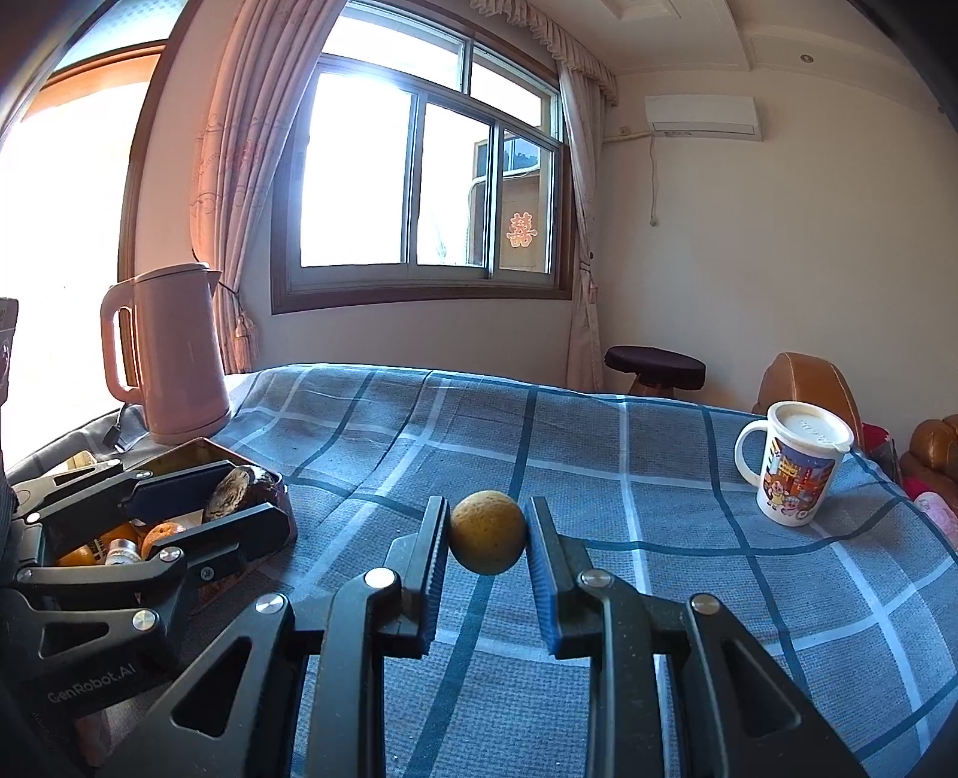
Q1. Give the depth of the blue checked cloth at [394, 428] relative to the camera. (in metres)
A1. Its depth is about 0.398 m.

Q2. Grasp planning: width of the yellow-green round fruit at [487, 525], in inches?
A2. My estimate is 0.9 in.

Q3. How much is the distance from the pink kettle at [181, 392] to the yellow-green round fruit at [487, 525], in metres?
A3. Looks like 0.468 m.

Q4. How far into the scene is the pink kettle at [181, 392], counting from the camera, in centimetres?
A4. Close to 35.6 cm.

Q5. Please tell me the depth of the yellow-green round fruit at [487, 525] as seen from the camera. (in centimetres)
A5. 10.5 cm.

